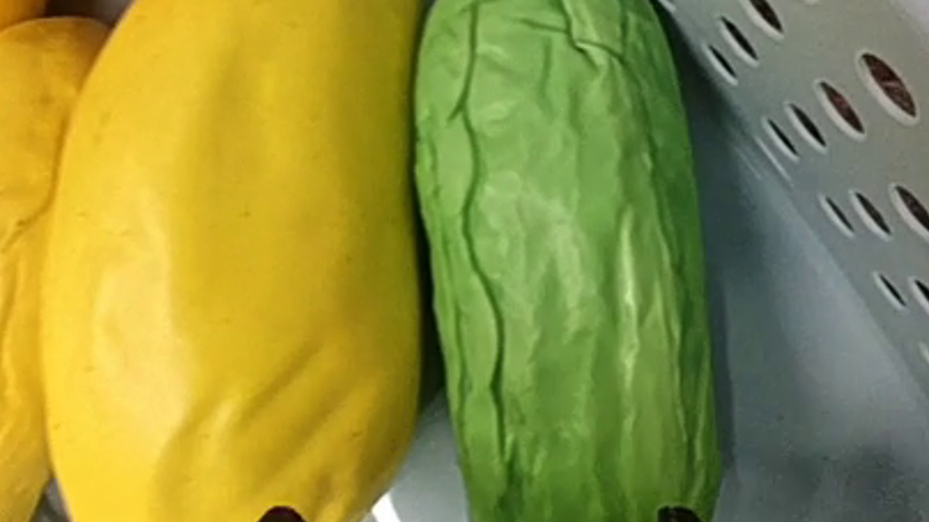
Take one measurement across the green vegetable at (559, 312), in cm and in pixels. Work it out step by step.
True size ≈ 3.7 cm
Endpoints: (440, 330), (702, 291)
Size in pixels = sqrt((702 - 440)^2 + (330 - 291)^2) = 265 px
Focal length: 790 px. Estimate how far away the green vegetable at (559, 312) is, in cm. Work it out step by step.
Depth = focal length * true size / size in pixels = 790 * 3.7 / 265 = 11.0 cm
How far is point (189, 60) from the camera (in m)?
0.103
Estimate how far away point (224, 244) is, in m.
0.099
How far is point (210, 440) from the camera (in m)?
0.096
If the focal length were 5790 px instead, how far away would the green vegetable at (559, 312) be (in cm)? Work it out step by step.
Depth = focal length * true size / size in pixels = 5790 * 3.7 / 265 = 80.8 cm
